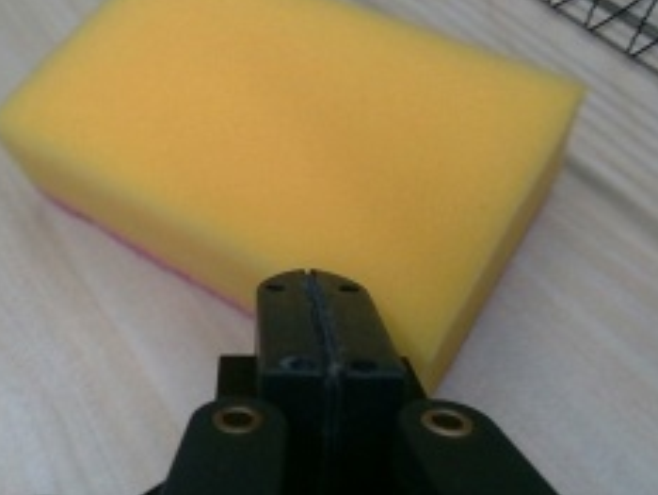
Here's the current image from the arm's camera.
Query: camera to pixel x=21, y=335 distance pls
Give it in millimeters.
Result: That's 135 millimeters.
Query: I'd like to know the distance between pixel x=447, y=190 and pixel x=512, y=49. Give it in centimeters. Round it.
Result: Best guess: 7 centimeters.
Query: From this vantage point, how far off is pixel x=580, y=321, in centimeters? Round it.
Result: Its depth is about 14 centimeters.
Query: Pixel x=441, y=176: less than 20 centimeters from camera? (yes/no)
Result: Yes.
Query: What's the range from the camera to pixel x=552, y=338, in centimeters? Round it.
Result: 13 centimeters, roughly.
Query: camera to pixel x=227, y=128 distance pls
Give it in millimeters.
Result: 128 millimeters, roughly.
